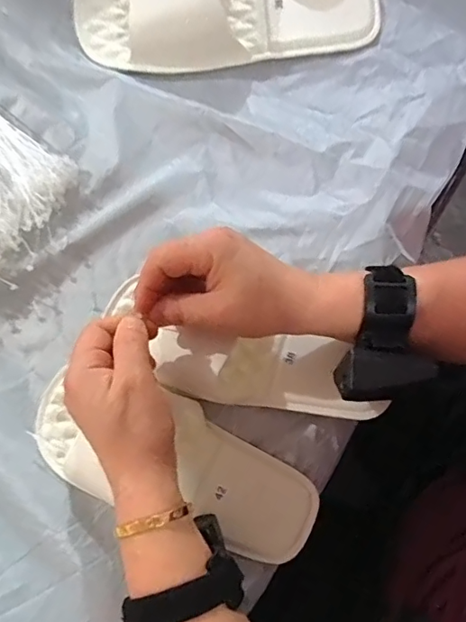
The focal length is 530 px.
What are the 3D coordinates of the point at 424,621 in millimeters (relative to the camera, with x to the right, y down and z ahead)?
(148, 242, 363)

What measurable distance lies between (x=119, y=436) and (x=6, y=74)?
0.388 meters

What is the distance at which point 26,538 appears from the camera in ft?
1.331

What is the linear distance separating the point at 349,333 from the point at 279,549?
0.177 meters

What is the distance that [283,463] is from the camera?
410 millimetres

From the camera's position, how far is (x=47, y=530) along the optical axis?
1.316 ft

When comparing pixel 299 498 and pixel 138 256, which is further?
pixel 138 256

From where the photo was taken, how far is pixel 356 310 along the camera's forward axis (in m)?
0.366

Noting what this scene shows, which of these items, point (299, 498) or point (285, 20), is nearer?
point (299, 498)

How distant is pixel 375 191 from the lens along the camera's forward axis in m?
0.460

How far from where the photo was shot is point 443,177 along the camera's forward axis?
0.481 m

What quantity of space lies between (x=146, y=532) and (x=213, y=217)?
10.99 inches

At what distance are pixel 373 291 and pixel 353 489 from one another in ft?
0.689

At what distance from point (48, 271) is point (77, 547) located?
0.229 m

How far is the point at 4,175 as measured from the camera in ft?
1.601

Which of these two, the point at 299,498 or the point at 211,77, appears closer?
the point at 299,498

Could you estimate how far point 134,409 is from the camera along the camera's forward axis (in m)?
0.316

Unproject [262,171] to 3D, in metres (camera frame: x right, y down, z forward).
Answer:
(0.029, -0.115, 0.485)

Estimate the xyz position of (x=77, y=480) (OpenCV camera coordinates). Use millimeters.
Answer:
(-122, 139, 417)

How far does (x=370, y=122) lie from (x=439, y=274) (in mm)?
187

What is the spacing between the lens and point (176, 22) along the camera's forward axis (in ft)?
1.665
